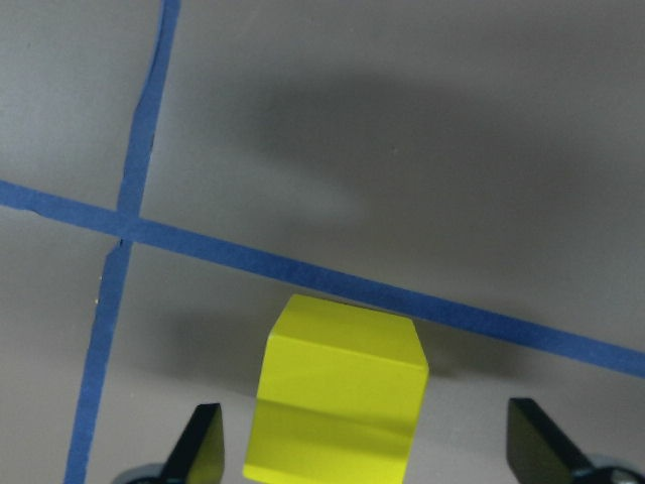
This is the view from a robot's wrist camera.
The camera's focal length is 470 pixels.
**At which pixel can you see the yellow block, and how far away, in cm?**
(338,398), 13.9 centimeters

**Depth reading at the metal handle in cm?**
Not in the image.

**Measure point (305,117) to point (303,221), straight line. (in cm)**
4.0 centimeters.

